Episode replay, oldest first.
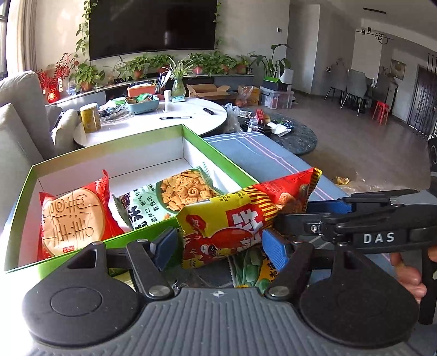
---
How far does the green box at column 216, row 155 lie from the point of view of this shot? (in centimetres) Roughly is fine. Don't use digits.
Twenty-six centimetres.
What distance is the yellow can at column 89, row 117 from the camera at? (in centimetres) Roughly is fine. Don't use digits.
Seventy-one centimetres.
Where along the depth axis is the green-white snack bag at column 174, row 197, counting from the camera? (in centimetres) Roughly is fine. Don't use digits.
Twenty-two centimetres.
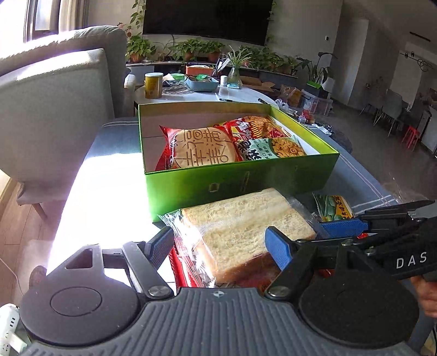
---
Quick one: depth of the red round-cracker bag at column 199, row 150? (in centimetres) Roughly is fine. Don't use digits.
Twenty-four centimetres.
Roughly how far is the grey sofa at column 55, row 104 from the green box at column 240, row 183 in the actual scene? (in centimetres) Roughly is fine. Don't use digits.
Forty-seven centimetres.
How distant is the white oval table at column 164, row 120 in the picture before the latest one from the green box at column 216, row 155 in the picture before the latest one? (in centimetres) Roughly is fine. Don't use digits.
Sixty-six centimetres.
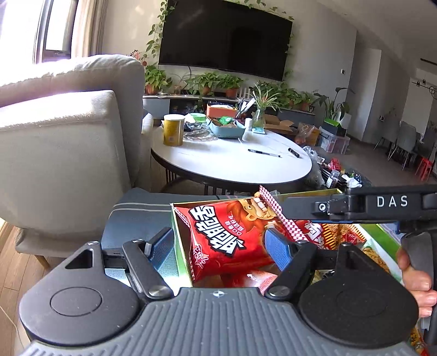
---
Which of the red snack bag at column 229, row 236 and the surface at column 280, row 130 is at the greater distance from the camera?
The surface at column 280, row 130.
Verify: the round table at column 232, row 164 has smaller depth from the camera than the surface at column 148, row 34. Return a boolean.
True
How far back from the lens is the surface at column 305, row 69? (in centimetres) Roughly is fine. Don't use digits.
Two hundred forty centimetres.
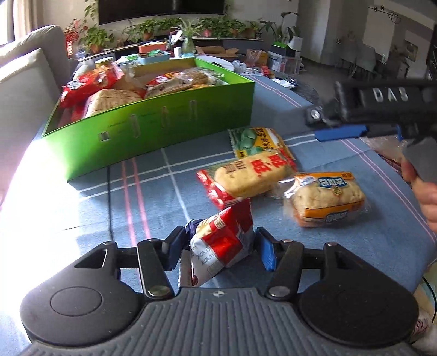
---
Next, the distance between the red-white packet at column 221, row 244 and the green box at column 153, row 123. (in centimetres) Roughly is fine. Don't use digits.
Seventeen centimetres.
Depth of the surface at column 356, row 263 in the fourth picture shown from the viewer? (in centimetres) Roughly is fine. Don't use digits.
Seven centimetres.
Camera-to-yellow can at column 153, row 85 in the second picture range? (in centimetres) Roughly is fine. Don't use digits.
Eighty-two centimetres.
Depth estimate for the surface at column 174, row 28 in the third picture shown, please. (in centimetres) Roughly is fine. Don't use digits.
One hundred seventy-two centimetres.
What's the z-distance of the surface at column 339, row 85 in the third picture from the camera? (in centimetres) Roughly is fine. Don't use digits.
Two hundred sixty-seven centimetres.
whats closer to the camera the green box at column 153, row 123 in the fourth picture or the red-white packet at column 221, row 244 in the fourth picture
The red-white packet.
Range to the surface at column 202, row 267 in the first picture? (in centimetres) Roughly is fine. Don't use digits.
Twenty centimetres.
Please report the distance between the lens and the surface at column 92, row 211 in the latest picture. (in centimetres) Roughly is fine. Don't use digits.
Eighteen centimetres.
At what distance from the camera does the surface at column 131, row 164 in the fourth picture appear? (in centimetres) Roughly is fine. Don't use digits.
Twenty-three centimetres.
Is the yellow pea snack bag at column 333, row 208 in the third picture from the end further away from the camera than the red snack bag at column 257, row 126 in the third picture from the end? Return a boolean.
False
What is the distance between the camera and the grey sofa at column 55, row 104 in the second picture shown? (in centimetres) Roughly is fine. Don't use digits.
Thirty-four centimetres.
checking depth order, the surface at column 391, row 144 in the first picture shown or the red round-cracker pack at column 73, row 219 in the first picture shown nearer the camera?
The red round-cracker pack at column 73, row 219 in the first picture shown.
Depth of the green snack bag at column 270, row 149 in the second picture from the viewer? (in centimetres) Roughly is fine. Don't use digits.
Twenty-nine centimetres.
